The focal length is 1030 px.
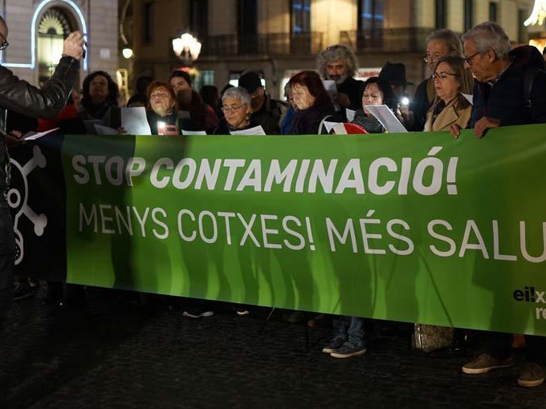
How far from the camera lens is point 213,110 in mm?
10268

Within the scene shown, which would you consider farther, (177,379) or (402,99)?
(402,99)

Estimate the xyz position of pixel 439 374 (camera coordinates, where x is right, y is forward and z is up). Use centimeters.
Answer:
(95, 586, -97)

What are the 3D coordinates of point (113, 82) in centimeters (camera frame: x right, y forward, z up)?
(-151, 995, 116)

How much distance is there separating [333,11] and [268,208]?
4154 centimetres

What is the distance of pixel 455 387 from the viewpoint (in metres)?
5.57

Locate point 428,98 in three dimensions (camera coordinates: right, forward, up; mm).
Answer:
(1117, 7382, 767)

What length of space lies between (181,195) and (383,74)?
8.50 ft

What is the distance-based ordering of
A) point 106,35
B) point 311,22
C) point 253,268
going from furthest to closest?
point 311,22
point 106,35
point 253,268

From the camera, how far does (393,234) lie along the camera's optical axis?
229 inches

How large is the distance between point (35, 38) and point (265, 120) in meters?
24.9

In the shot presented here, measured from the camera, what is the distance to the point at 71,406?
213 inches

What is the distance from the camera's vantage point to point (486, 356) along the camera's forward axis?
5880 mm

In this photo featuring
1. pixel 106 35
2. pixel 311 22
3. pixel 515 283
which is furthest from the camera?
pixel 311 22

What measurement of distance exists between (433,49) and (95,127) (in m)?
2.81

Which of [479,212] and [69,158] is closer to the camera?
[479,212]

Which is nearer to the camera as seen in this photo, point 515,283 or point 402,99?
point 515,283

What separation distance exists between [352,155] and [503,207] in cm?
98

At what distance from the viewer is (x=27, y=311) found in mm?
7964

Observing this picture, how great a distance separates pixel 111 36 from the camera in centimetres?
3380

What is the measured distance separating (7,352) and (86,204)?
1.16 m

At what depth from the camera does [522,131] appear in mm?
5321

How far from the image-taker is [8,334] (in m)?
7.14
